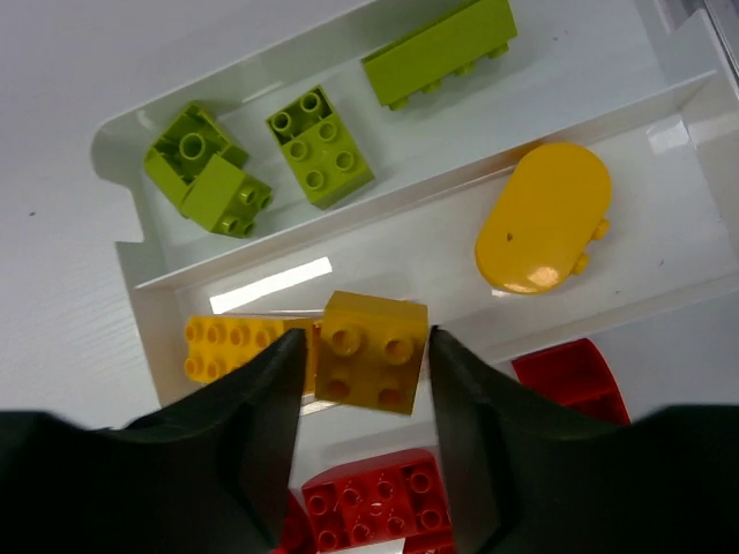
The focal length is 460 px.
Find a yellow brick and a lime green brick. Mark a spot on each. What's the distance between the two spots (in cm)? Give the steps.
Yellow brick: pixel (373, 337), depth ≈ 13.9 cm
Lime green brick: pixel (473, 31), depth ≈ 18.3 cm
Offset in the image plane ≈ 12.5 cm
Depth offset = 18.3 - 13.9 = 4.4 cm
Distance = √(offset in the image plane² + depth offset²) = √(12.5² + 4.4²) = 13.3 cm
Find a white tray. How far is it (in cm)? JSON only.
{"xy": [650, 100], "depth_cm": 17.9}
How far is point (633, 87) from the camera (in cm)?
20.1
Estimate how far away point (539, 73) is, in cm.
20.8
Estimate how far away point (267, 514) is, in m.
0.10
